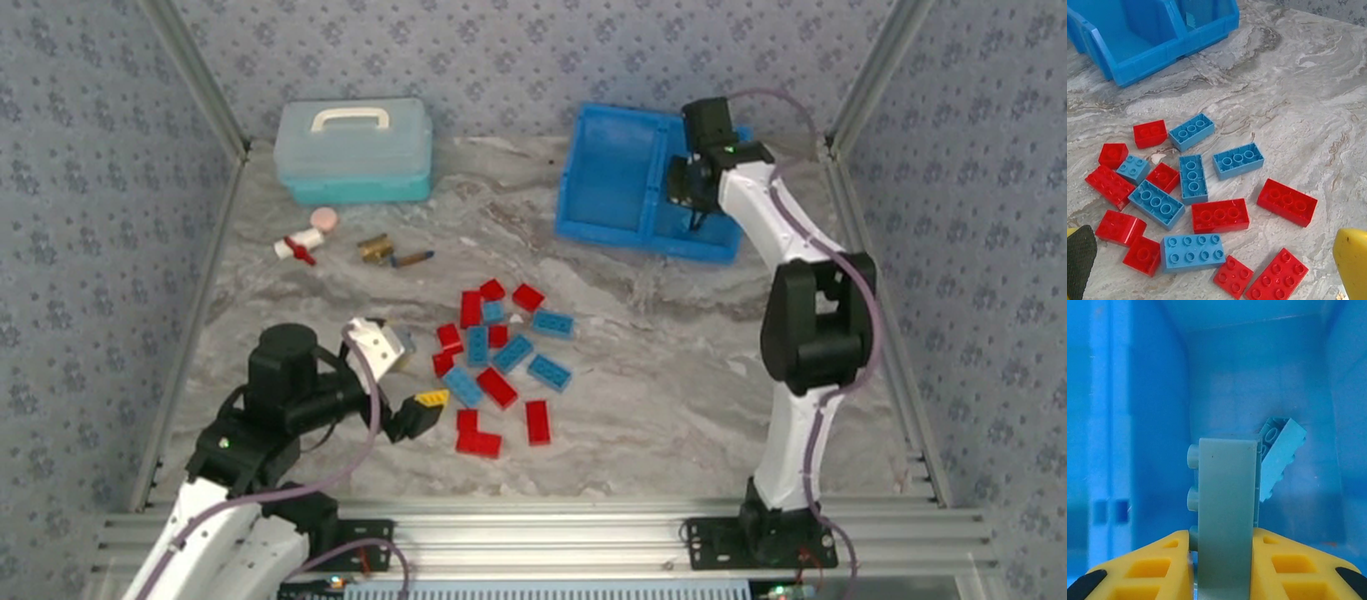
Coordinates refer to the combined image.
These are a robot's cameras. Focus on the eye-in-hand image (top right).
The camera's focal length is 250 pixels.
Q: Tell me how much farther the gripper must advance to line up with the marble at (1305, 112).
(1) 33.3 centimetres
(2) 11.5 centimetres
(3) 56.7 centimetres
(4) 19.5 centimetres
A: 1
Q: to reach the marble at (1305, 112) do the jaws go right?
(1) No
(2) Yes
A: 2
